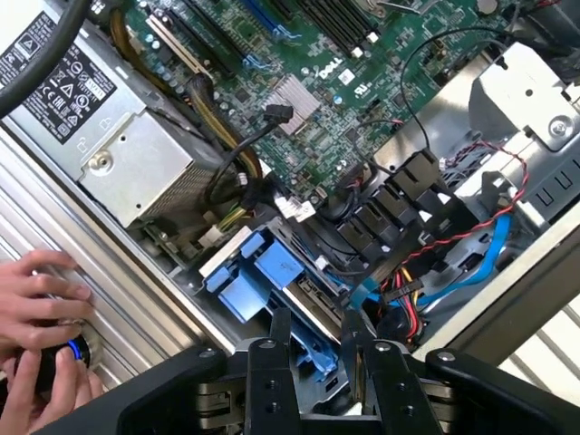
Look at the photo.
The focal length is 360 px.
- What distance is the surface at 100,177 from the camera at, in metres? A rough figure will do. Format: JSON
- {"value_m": 0.22}
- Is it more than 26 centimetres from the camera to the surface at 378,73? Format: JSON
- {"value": true}
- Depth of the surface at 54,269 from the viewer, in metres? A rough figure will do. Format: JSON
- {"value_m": 0.40}
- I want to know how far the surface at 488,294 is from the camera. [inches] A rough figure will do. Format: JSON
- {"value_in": 9}
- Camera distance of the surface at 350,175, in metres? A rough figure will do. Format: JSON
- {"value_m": 0.36}
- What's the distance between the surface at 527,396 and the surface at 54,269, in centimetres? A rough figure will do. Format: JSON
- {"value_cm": 46}
